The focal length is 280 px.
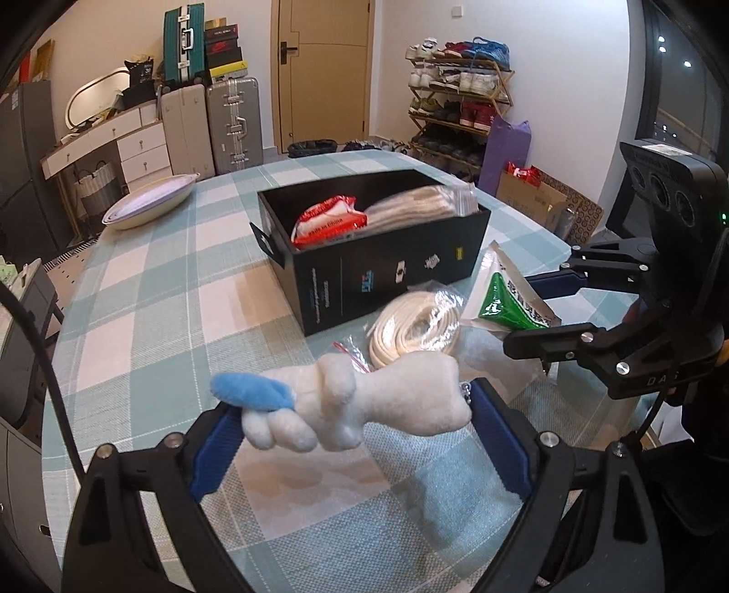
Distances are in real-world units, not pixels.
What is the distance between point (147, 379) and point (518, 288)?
0.899 feet

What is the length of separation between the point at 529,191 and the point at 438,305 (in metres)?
1.214

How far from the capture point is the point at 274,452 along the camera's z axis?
14.0 cm

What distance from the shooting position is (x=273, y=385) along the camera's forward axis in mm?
87

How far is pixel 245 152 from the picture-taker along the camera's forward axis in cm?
156.8

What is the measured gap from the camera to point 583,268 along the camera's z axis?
14.9 cm

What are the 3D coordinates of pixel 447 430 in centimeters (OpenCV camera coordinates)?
(3.3, 4.9, 9.6)

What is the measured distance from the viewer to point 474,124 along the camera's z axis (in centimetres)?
122.6

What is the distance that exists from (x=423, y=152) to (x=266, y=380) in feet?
6.640

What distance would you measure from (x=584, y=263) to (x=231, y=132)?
1947 mm

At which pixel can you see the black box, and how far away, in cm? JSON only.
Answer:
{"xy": [378, 256], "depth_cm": 18.8}

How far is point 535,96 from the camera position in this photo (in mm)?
984

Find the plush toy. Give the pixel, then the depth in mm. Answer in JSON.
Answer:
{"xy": [365, 402], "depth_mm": 98}

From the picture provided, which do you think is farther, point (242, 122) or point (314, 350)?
point (242, 122)

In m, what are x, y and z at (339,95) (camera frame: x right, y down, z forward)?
(-0.209, -1.872, 2.007)

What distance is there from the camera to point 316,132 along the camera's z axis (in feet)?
7.168

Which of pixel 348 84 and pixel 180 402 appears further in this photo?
pixel 348 84

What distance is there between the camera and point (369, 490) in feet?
0.420

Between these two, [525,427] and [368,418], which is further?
[368,418]
